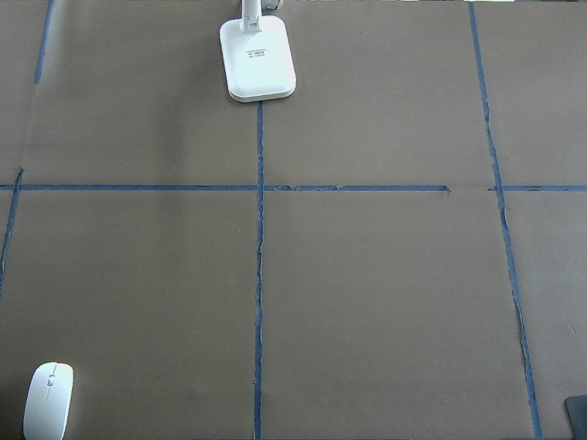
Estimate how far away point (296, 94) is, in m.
0.968
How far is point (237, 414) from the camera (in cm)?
76.9
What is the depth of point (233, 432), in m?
0.763
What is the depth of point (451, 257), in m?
0.858
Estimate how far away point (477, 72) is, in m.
0.986
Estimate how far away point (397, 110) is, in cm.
95.5
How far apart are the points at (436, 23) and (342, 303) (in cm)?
59.1
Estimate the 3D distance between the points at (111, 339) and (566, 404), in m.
0.679
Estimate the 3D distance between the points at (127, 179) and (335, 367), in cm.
45.9
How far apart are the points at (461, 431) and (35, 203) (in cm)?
75.2
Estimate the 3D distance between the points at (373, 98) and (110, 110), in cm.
47.1
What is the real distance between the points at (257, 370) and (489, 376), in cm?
34.3
